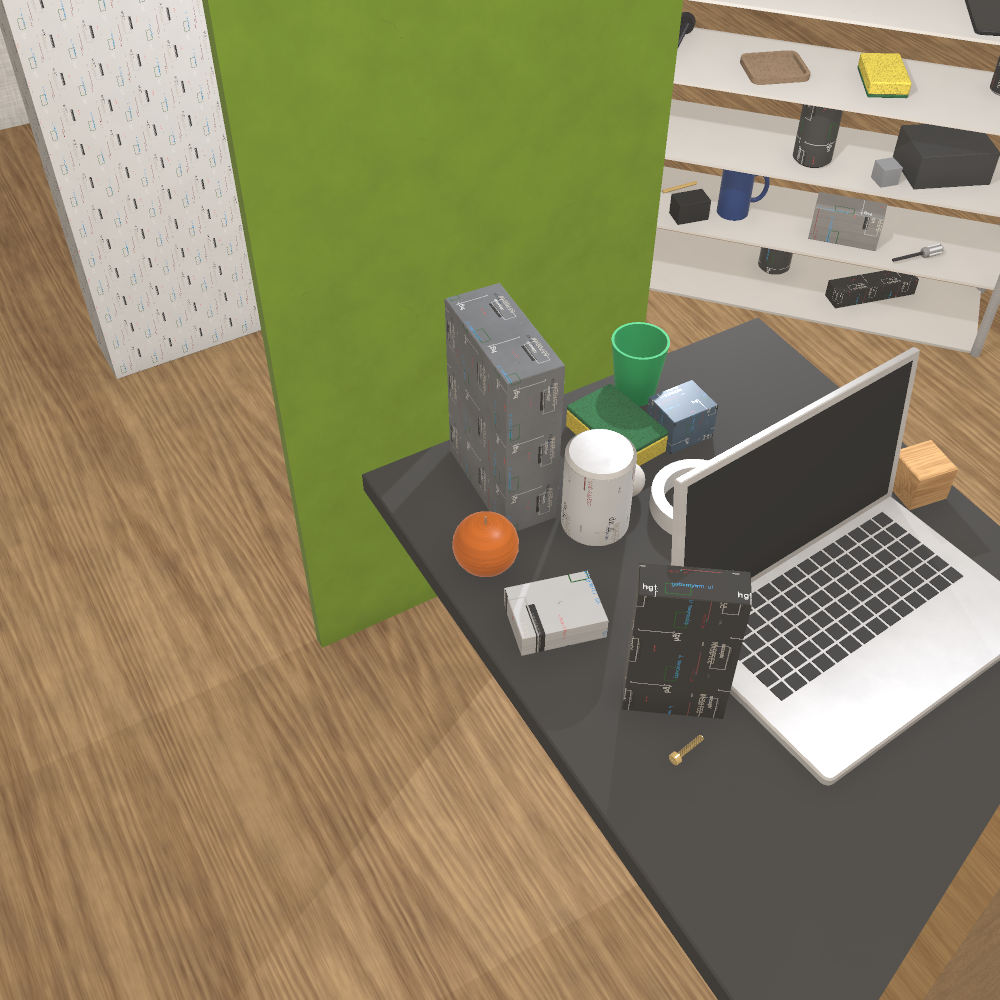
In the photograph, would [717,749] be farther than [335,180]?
No

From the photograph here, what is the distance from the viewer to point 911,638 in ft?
3.915

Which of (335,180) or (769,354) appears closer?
(335,180)

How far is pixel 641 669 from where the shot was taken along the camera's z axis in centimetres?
109.8

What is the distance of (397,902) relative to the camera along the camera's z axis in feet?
5.436

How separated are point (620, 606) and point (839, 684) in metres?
0.228

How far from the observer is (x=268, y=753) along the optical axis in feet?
5.959

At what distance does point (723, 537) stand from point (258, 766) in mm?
935

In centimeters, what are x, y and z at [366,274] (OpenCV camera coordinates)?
(-16.6, -28.0, 149.5)

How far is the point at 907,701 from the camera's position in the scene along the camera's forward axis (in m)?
1.143

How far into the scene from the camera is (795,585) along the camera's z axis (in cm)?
123.9

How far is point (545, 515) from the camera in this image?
4.287 ft

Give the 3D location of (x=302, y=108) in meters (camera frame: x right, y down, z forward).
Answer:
(-0.214, -0.423, 1.300)

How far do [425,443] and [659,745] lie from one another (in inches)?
29.61

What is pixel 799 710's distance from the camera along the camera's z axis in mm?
1135

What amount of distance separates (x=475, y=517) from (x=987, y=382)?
5.100ft

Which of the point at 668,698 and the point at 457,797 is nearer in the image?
the point at 668,698
